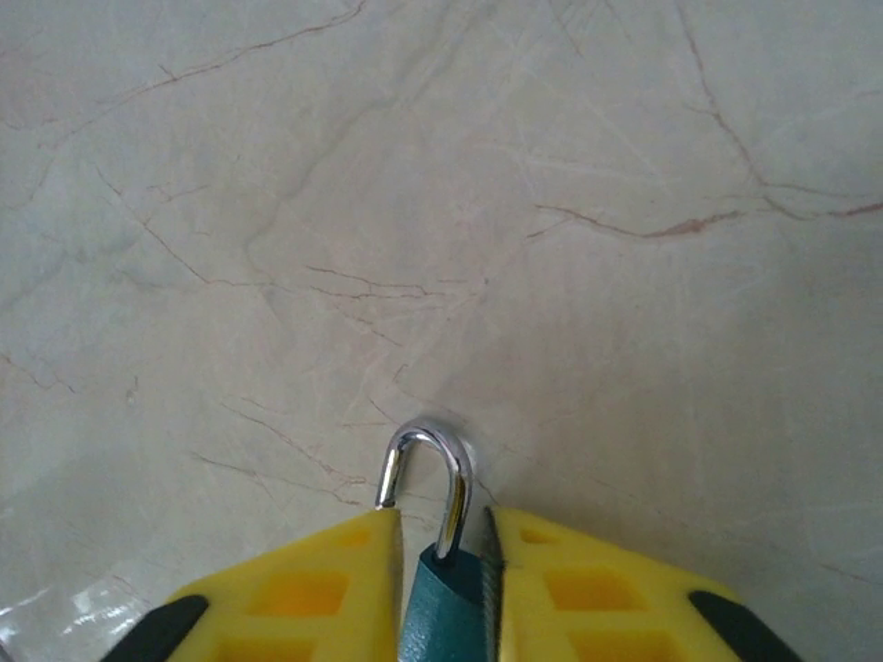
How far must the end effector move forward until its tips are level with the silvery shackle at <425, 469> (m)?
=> I'd say 0.017 metres.
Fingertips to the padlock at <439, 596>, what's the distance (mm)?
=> Roughly 13 millimetres.
